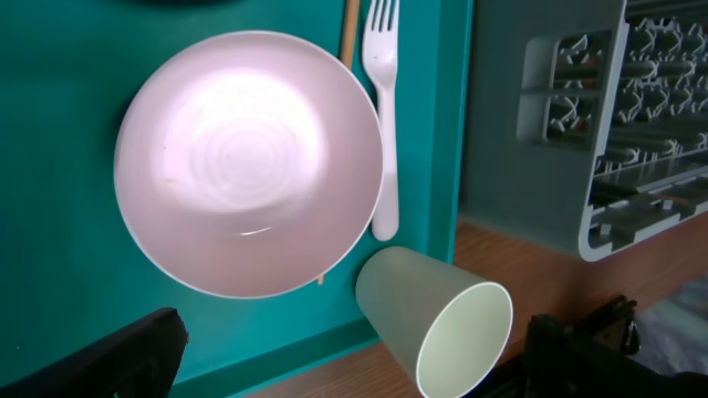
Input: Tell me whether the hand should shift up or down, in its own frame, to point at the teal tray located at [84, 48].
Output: Move the gripper up.
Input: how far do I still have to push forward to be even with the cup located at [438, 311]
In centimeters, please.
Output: Estimated 7.2 centimeters.
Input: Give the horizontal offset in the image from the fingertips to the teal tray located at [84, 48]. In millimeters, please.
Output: 115 millimeters to the left, roughly.
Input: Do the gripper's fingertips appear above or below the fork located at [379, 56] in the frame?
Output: In the frame, the gripper's fingertips are below the fork located at [379, 56].
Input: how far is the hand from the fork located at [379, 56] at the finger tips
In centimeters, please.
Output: Looks like 17.0 centimeters.
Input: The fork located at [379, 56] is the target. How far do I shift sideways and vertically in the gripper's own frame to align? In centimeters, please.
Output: The gripper should go 1.5 centimeters to the right and 5.5 centimeters up.
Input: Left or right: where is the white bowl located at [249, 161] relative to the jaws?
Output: Looks like left.
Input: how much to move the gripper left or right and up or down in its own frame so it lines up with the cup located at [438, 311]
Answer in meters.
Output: Aligning the claw with the cup located at [438, 311] in gripper coordinates takes 0.044 meters to the right and 0.062 meters down.
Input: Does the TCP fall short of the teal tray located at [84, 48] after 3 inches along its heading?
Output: Yes.
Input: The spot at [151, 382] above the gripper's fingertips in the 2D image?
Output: No.
